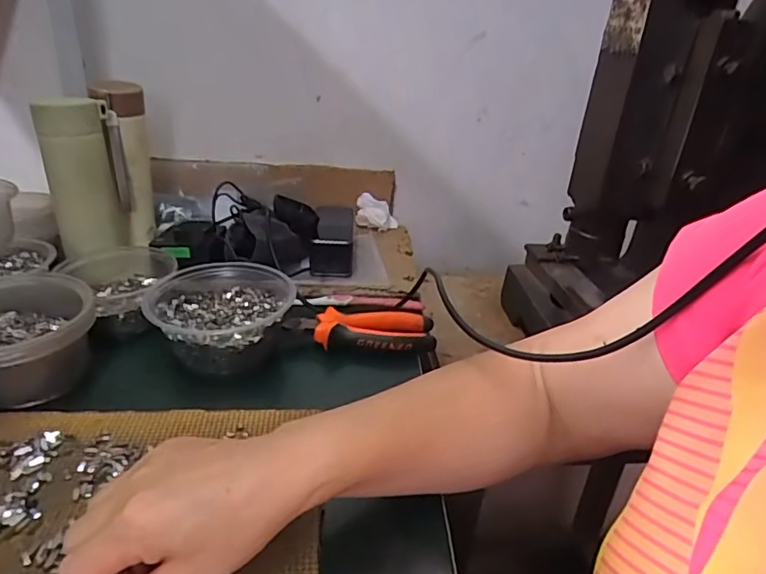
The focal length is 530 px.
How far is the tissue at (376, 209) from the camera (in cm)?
82.3
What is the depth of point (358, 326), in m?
0.54
